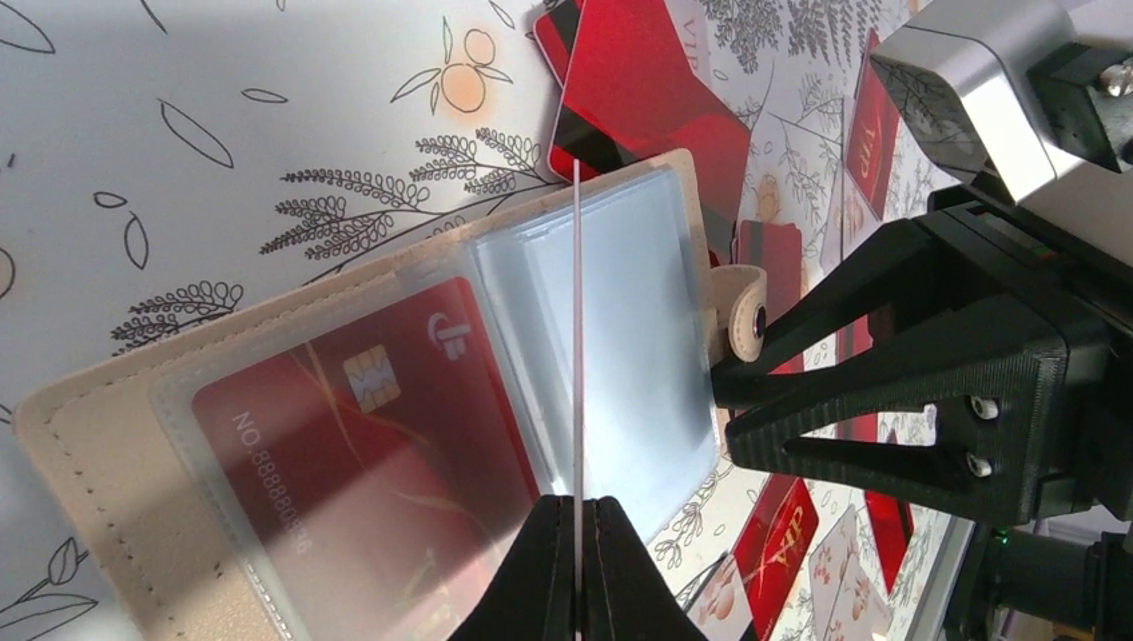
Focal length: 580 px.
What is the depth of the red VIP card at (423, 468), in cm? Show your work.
Actual size ≈ 5.3 cm
Opposite edges: (260, 541), (516, 427)
Size in pixels = √((516 − 260)² + (541 − 427)²) = 280 px
Distance = focal length × actual size ÷ size in pixels = 580 × 5.3 ÷ 280 = 11.0 cm
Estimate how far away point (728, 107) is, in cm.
20.3
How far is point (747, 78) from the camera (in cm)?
21.1
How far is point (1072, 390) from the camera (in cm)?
13.4
